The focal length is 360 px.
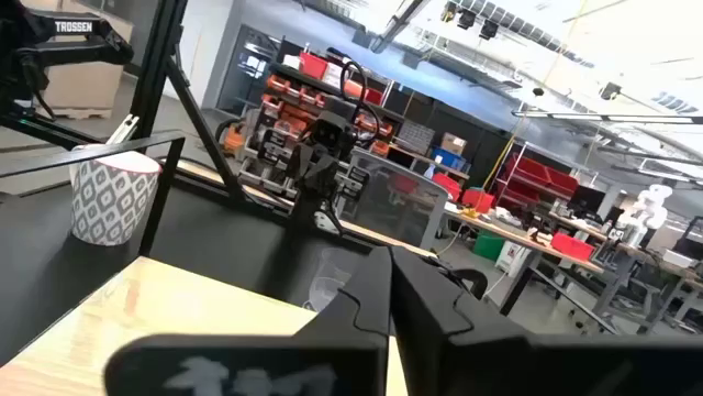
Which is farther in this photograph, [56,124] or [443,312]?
[56,124]

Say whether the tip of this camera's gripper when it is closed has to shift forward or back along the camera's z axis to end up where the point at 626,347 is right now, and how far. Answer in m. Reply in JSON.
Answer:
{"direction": "back", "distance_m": 0.075}

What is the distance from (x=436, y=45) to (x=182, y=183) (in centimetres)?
453.0

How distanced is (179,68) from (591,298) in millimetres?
3780

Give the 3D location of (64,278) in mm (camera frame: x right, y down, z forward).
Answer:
(-289, 79, 352)

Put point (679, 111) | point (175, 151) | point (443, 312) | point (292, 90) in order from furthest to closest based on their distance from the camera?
point (679, 111) > point (292, 90) > point (175, 151) > point (443, 312)

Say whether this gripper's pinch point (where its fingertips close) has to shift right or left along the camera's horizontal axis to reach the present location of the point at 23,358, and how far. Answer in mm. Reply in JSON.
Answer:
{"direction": "left", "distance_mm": 212}

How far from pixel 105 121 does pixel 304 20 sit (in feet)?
8.79

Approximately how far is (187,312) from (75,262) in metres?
0.18

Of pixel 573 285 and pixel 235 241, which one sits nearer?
pixel 235 241

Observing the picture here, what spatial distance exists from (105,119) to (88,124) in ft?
0.97

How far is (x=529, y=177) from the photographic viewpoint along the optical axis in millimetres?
4082

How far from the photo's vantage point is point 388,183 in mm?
1521

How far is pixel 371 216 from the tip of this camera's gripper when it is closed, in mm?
1440

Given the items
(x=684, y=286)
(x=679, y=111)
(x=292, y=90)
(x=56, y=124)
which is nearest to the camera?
(x=56, y=124)

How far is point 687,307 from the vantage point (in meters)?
3.14

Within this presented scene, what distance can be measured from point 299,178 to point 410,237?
1066mm

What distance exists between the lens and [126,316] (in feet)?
0.90

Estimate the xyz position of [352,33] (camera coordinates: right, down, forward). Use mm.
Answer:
(-8, -2199, 4708)

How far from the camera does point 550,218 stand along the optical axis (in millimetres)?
3081

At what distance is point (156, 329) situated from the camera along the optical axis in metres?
0.28

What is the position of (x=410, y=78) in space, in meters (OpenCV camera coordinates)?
(0.760, -1.591, 4.688)

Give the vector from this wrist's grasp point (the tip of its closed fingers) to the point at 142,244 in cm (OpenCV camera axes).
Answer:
(-24.6, 3.2, 28.7)

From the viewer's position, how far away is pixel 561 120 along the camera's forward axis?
460.0 centimetres

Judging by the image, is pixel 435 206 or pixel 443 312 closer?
pixel 443 312

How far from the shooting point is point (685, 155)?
435.8cm

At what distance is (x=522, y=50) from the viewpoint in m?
4.30
